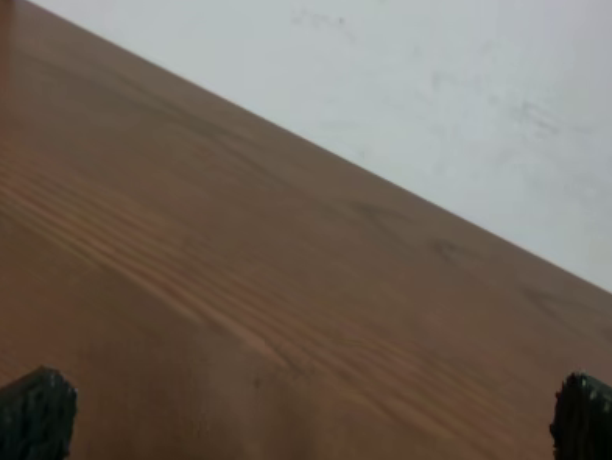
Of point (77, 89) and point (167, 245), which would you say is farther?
point (77, 89)

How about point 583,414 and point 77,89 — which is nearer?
point 583,414

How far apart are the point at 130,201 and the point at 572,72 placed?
1.485 feet

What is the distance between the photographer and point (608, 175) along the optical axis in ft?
1.794

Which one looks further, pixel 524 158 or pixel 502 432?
pixel 524 158

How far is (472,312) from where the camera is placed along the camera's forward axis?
454 millimetres

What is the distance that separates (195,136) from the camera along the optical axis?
521mm

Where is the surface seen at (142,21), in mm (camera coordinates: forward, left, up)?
(613, 199, 255)

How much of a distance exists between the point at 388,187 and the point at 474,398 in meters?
0.289

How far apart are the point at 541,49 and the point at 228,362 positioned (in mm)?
443

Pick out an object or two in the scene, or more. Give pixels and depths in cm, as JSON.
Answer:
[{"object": "white wall", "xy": [471, 80], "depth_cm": 54.3}]

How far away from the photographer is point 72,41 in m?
0.591

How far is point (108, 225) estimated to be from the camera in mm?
368

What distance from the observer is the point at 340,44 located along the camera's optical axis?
1.847ft

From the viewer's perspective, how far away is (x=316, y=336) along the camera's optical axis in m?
0.357

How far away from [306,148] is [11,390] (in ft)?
1.751

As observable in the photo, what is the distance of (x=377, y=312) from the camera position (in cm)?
40.3

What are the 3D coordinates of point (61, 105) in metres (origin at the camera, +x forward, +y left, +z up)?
(0.471, 0.227, 0.116)
